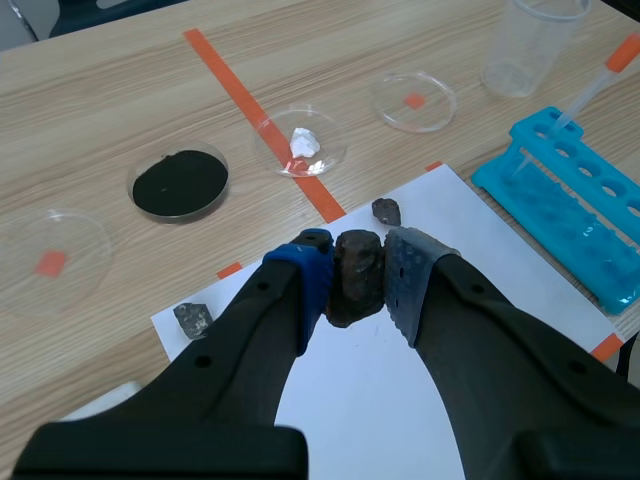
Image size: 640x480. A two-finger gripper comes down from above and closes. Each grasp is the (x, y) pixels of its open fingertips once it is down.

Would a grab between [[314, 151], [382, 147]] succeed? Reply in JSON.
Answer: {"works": false, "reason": "finger_hits_object"}

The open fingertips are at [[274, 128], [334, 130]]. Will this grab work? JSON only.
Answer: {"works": false, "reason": "slips"}

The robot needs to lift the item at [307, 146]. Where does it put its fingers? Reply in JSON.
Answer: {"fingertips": [[269, 148], [339, 146]]}

